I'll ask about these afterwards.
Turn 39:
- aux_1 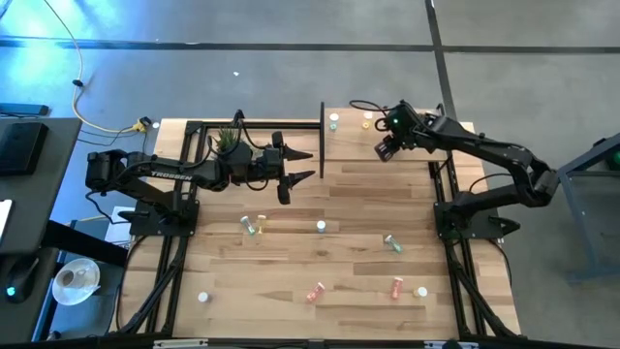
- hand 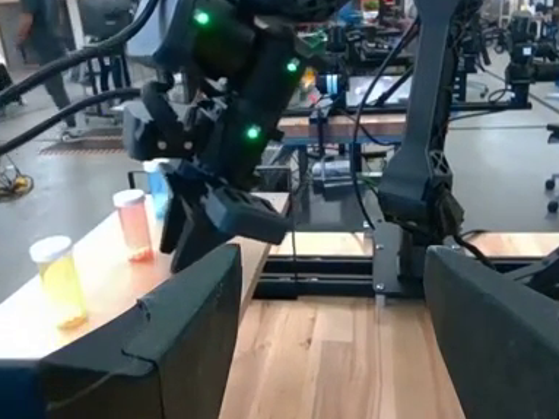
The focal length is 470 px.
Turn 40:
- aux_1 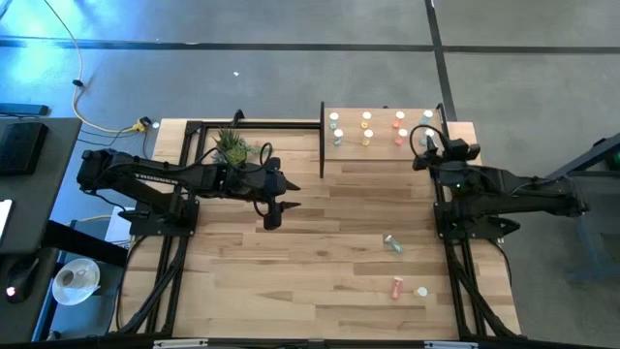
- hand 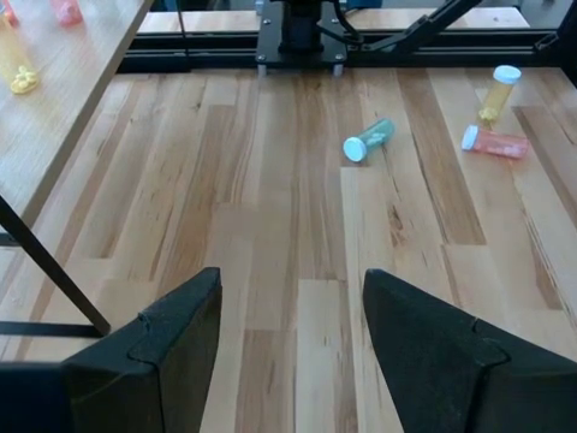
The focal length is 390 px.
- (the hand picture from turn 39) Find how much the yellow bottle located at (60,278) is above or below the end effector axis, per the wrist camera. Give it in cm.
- 11.3 centimetres down
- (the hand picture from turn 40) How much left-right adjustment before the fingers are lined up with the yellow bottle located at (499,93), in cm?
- 25.2 centimetres to the right
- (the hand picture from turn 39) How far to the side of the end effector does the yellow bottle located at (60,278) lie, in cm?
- 17.4 centimetres to the left
